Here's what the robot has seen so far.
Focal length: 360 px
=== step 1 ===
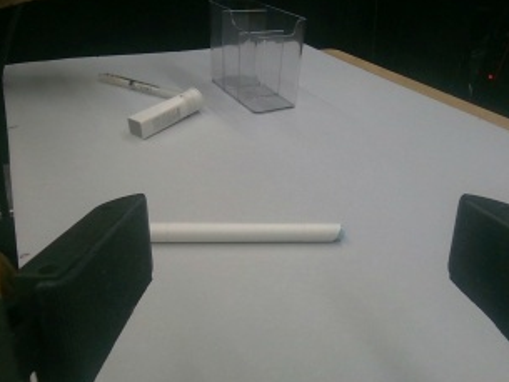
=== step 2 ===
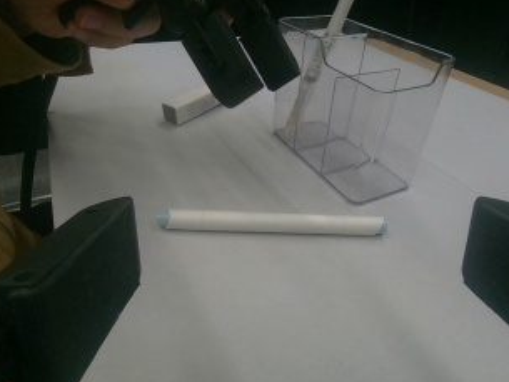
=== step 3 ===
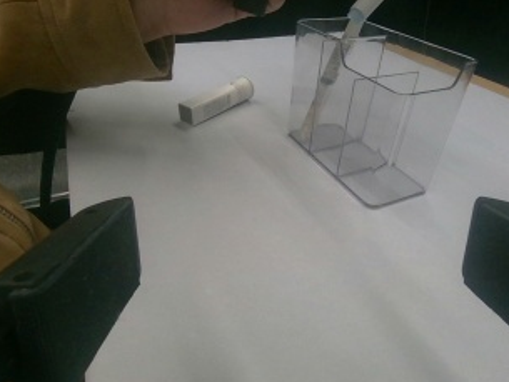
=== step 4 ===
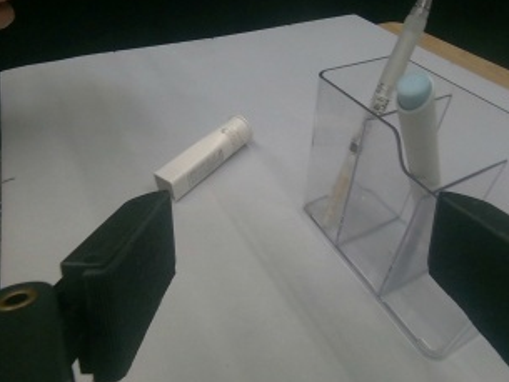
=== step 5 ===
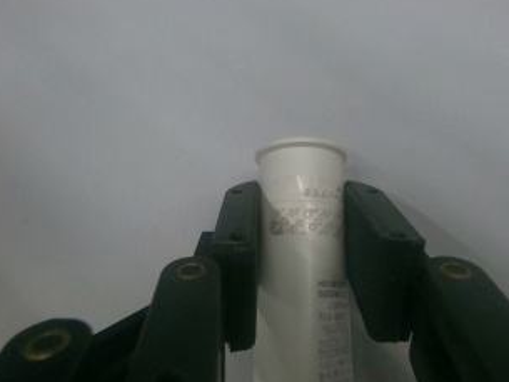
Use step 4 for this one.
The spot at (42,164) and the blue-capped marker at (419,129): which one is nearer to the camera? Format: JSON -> {"result": "blue-capped marker at (419,129)"}
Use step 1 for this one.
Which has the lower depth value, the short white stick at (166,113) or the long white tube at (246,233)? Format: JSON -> {"result": "long white tube"}
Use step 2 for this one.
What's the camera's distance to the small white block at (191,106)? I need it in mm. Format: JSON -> {"result_mm": 354}
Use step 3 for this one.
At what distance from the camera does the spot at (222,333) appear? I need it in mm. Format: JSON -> {"result_mm": 178}
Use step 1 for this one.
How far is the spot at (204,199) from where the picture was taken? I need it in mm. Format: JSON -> {"result_mm": 283}
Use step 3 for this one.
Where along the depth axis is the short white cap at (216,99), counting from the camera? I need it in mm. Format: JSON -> {"result_mm": 363}
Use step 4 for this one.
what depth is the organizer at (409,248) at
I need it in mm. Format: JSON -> {"result_mm": 168}
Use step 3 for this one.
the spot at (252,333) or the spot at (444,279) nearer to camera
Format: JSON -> {"result": "spot at (252,333)"}
